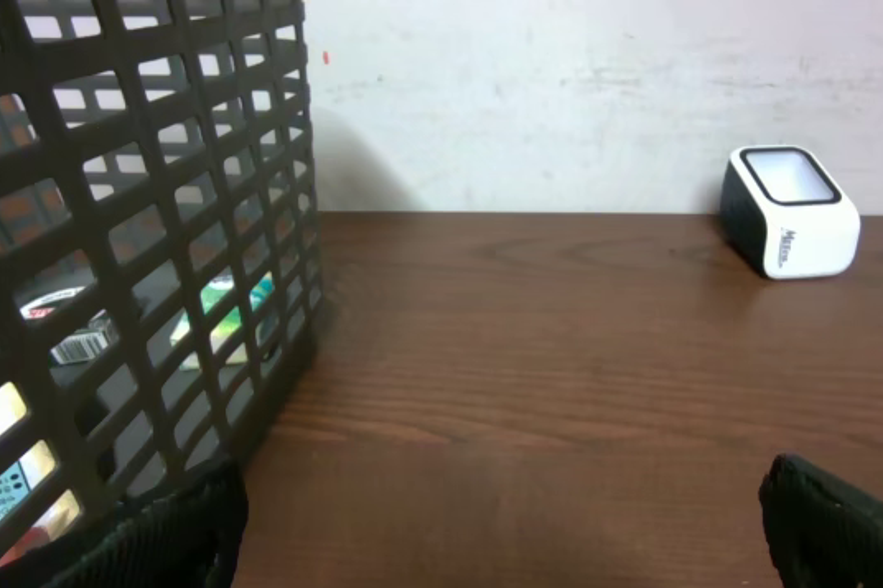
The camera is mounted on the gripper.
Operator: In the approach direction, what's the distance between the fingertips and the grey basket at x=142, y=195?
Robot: 115 mm.
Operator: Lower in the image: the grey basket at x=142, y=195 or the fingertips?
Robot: The fingertips.
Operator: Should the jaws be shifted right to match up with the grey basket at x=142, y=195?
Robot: No.
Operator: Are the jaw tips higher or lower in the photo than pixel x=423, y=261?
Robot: Lower.
